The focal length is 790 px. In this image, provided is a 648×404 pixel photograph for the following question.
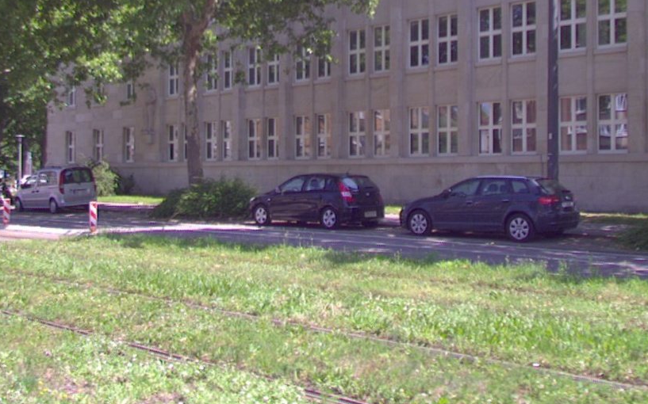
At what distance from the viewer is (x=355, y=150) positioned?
3410 centimetres

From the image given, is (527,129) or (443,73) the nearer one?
(443,73)

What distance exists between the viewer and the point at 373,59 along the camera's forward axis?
1314 inches

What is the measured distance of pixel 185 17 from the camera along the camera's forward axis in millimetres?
26097

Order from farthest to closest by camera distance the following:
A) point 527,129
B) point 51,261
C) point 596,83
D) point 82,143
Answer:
point 82,143 → point 527,129 → point 596,83 → point 51,261

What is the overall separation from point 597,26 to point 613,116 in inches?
121

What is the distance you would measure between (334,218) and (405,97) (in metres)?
12.7

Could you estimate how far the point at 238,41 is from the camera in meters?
31.8

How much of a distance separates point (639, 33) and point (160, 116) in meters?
26.3

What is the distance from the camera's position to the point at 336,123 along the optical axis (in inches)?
1349

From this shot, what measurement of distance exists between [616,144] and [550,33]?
6.54m

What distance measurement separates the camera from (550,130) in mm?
27607

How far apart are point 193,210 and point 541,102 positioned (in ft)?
41.2

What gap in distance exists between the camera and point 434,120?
31157mm

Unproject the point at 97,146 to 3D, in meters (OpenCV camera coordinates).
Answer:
(-13.80, -3.31, 48.21)

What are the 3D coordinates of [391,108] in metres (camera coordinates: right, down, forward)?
(2.75, -3.73, 32.11)

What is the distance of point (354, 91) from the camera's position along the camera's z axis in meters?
33.9

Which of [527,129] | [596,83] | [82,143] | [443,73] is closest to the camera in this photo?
[596,83]

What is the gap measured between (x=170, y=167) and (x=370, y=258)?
108 feet

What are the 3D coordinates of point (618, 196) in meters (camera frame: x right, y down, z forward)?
(9.61, -0.17, 25.84)

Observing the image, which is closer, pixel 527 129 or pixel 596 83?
pixel 596 83

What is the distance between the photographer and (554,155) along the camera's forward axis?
89.3ft

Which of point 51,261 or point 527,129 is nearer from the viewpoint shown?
point 51,261
